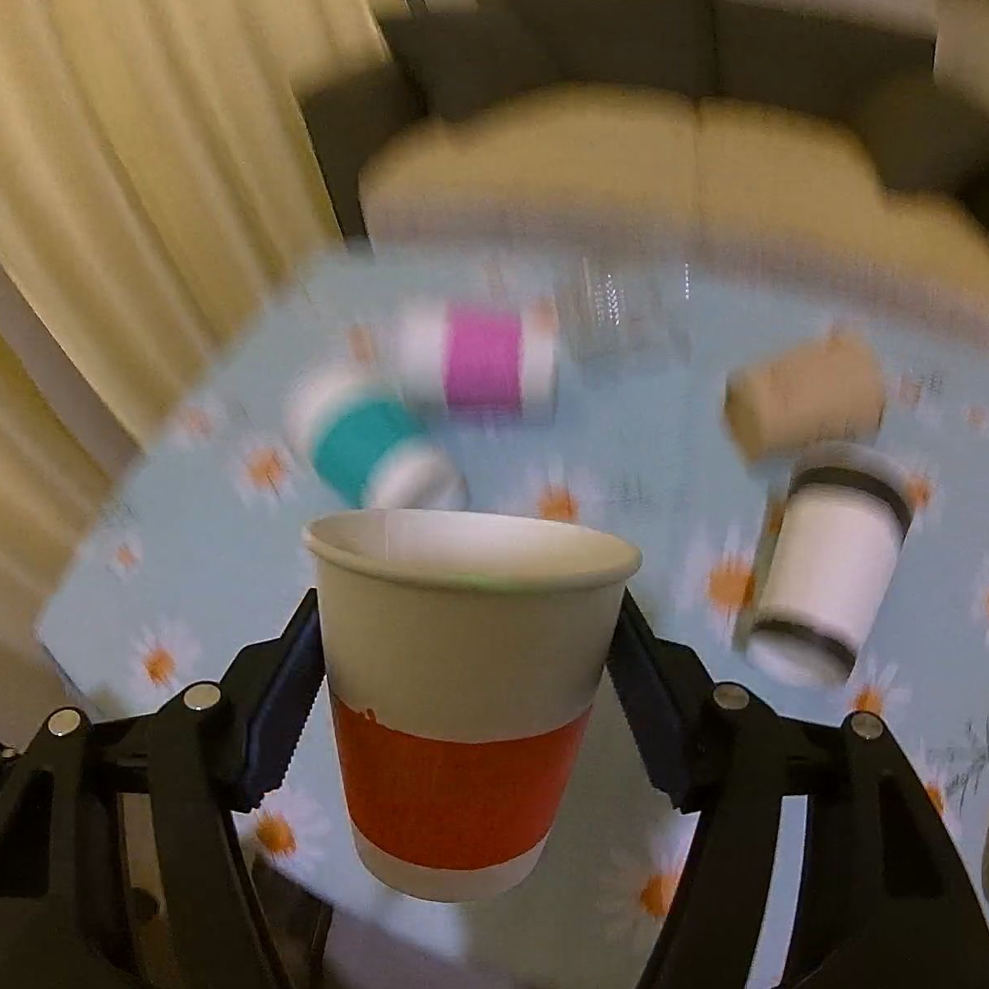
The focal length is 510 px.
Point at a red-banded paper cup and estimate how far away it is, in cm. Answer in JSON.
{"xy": [466, 631], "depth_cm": 7.4}
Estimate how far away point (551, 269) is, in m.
0.422
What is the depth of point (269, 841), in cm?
18.8
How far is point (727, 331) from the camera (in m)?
0.338
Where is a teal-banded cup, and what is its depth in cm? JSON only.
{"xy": [347, 423], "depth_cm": 26.0}
